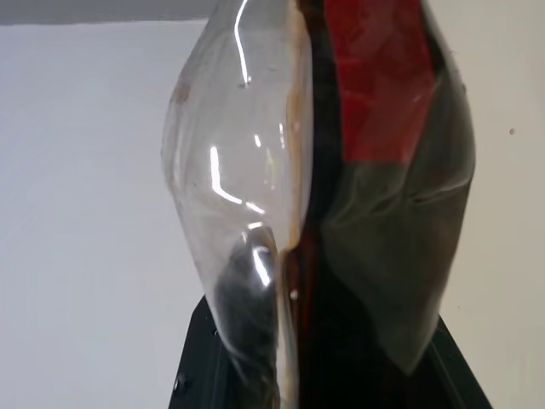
<question>Tell me the distance from the camera to pixel 213,362. I need it in centimetres.</question>
<answer>Depth: 6.3 centimeters.</answer>
<question>Tell me the distance from the camera to pixel 219,387. I need it in centimetres.</question>
<answer>Around 5.9 centimeters.</answer>
<question>Find the distance between pixel 203,364 and the camera. I need it in centimetres.</question>
<answer>Its depth is about 6.2 centimeters.</answer>
<question>How far away does pixel 205,365 sit from the point where this was shot in centimetres?</question>
<answer>About 6.2 centimeters.</answer>
<question>What's the z-distance of pixel 437,350 from the camera in centimetres?</question>
<answer>Roughly 7.0 centimeters from the viewpoint.</answer>
